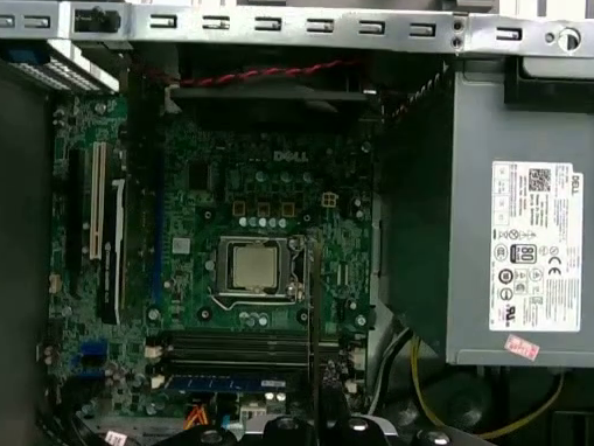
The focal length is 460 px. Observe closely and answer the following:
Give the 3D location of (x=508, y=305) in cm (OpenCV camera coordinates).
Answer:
(9.6, 3.7, 21.4)

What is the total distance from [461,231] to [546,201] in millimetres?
42

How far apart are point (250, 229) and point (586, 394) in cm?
23.1

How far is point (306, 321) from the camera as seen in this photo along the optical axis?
0.354 m

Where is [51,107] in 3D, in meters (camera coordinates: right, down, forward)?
(-0.186, -0.087, 0.341)

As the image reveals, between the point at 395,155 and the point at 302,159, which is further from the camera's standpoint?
the point at 302,159

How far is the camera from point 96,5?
189mm

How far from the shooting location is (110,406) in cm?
34.7

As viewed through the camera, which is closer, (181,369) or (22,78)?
(22,78)

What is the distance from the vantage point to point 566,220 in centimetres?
21.4

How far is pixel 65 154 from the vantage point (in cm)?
34.2

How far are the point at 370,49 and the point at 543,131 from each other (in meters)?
0.089

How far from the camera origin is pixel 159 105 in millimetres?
330

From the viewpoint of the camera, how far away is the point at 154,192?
1.071 ft

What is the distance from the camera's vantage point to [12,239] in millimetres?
301

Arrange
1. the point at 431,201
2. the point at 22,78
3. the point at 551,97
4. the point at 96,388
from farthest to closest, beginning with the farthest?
1. the point at 96,388
2. the point at 22,78
3. the point at 431,201
4. the point at 551,97

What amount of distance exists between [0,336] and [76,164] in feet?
0.423

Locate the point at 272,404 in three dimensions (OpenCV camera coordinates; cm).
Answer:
(-1.8, 13.1, 33.7)

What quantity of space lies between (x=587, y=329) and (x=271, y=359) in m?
0.210

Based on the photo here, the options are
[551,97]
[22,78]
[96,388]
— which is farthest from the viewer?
[96,388]

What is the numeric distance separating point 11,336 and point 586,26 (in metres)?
0.369

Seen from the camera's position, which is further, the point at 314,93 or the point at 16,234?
the point at 16,234

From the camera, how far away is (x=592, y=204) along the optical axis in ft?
0.702
